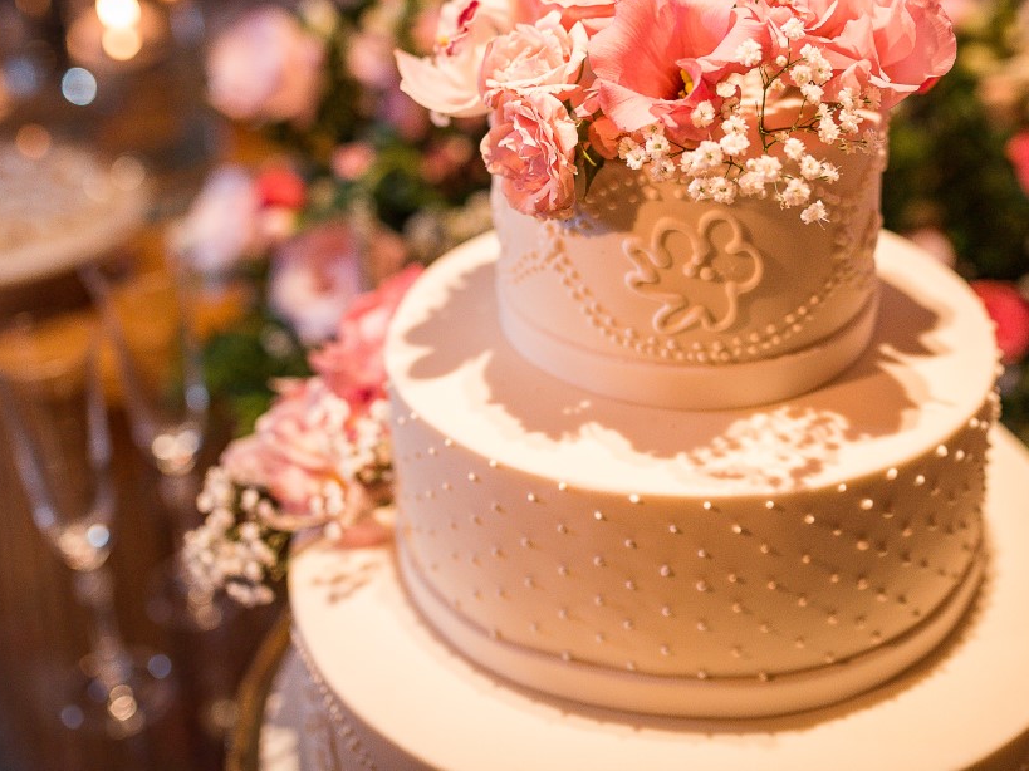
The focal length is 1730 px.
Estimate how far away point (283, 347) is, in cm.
104.2
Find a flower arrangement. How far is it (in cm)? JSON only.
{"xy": [687, 39], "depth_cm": 61.0}
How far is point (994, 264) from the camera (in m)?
1.022
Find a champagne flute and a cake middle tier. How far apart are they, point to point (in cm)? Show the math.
Champagne flute: pixel (74, 504), depth: about 86.6 cm
Cake middle tier: pixel (691, 509), depth: about 64.0 cm
Offset in the image plane: about 29.0 cm
Depth offset = 86.6 - 64.0 = 22.6 cm
Total distance = sqrt(offset in the image plane^2 + depth offset^2) = sqrt(29.0^2 + 22.6^2) = 36.8 cm
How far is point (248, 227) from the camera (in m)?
1.072
